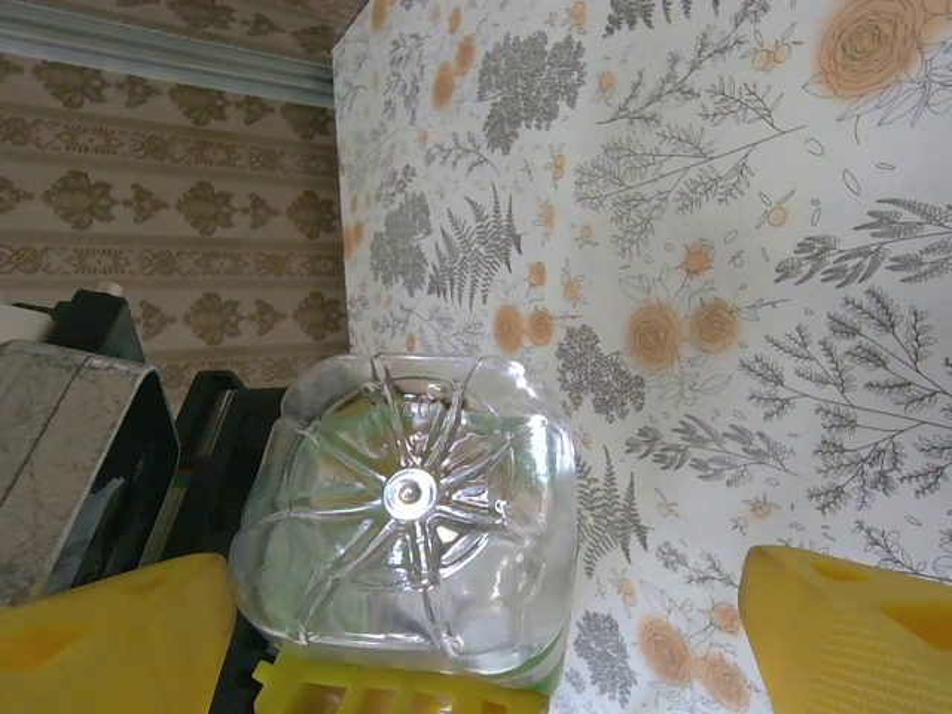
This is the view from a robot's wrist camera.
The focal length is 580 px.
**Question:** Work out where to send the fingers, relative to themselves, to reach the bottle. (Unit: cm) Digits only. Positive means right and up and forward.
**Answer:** [-1.4, +0.3, +0.5]

